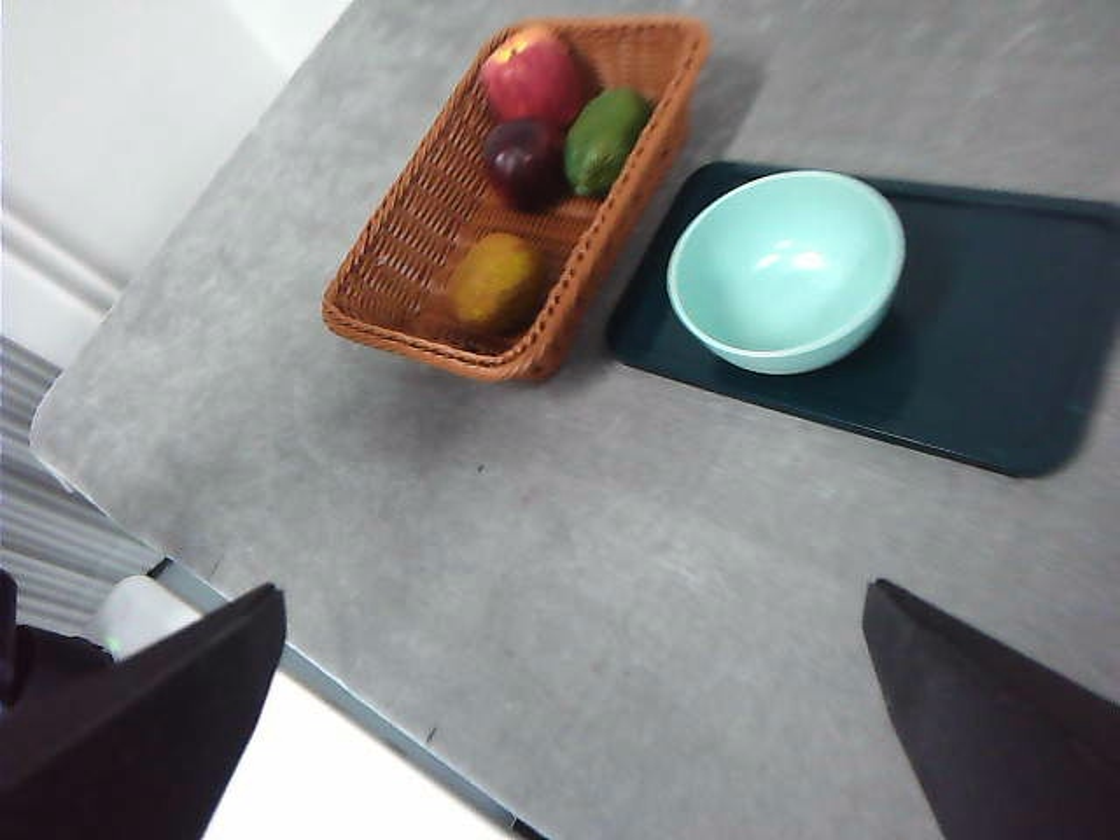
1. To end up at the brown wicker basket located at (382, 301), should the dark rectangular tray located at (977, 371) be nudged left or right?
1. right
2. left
2.
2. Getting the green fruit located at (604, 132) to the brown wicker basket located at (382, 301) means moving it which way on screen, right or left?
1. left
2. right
1.
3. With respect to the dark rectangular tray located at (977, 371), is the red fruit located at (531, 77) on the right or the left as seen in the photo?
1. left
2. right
1.
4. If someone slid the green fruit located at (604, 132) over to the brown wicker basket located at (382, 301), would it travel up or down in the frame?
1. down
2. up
1.
